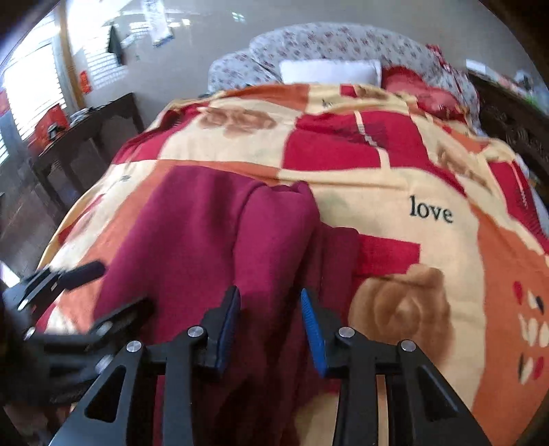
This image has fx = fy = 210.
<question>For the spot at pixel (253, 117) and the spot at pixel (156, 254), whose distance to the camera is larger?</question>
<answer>I'd go with the spot at pixel (253, 117).</answer>
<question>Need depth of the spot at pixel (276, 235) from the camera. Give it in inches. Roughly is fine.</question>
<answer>6 inches from the camera.</answer>
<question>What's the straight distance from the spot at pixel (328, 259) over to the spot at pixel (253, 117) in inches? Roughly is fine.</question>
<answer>Best guess: 13 inches.</answer>
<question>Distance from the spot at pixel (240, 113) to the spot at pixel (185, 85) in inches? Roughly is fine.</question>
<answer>Somewhere around 47 inches.</answer>
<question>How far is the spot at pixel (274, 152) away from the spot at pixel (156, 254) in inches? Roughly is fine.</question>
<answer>My estimate is 8 inches.</answer>
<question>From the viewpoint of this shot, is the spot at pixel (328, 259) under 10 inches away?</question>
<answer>yep</answer>
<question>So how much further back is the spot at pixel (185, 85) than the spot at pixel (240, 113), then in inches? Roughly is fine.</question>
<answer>The spot at pixel (185, 85) sits 28 inches further back.</answer>
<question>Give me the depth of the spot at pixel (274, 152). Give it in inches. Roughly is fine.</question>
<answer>The depth is 11 inches.</answer>
